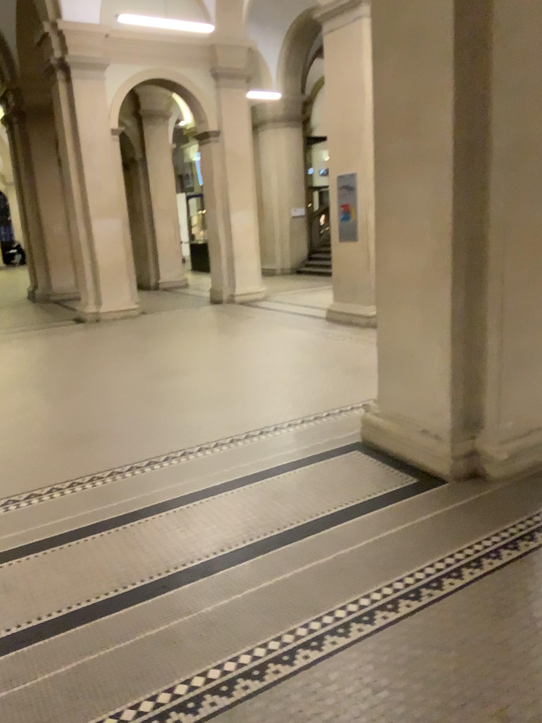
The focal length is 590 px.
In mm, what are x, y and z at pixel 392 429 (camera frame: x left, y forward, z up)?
(-792, 3834, -489)

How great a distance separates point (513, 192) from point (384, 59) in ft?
3.65

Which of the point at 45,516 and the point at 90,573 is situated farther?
the point at 45,516

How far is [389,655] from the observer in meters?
2.10

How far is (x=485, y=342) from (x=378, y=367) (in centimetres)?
75

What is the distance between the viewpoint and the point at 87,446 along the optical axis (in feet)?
14.1

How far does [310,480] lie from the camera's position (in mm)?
3557

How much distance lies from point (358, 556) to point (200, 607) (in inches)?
29.7

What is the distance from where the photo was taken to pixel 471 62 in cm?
313

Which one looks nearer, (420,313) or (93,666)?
(93,666)

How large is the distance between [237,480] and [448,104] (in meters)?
2.43

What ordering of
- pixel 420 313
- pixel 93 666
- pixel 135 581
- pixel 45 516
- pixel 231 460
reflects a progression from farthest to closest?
1. pixel 231 460
2. pixel 420 313
3. pixel 45 516
4. pixel 135 581
5. pixel 93 666

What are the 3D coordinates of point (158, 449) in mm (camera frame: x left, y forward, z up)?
(784, 4168, -670)

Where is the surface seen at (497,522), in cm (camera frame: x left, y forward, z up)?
(-112, 294, -83)

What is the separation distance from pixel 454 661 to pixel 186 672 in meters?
0.93

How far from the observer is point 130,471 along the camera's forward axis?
3.83 m

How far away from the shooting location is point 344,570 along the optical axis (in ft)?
8.58

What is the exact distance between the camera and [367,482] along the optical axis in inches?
137

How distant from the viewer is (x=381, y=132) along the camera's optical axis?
11.8 ft

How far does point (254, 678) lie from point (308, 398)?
3077mm

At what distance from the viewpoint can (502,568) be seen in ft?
8.49

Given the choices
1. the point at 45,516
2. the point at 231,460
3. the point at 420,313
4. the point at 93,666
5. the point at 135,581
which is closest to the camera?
the point at 93,666

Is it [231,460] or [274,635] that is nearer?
[274,635]
